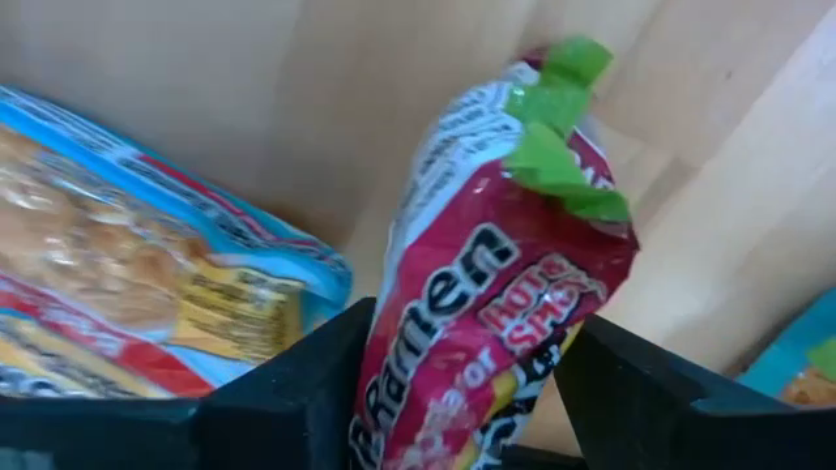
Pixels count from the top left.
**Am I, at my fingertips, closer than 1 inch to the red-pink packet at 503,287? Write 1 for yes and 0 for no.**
0

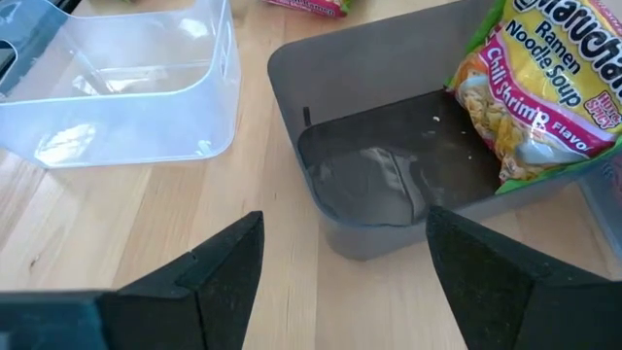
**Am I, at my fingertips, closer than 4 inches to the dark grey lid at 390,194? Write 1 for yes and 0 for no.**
0

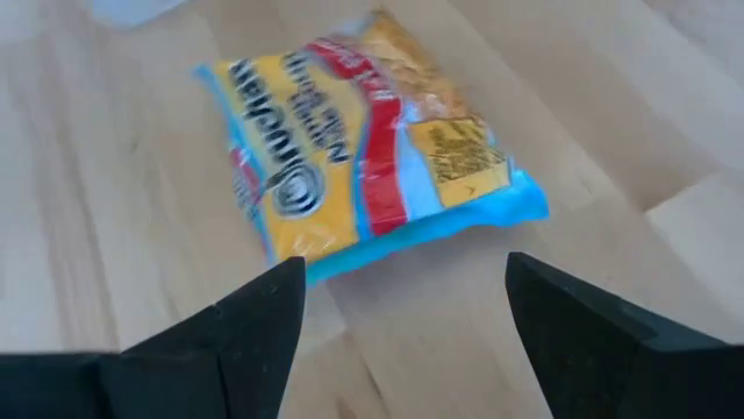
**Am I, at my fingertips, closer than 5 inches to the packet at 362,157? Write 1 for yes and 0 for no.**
1

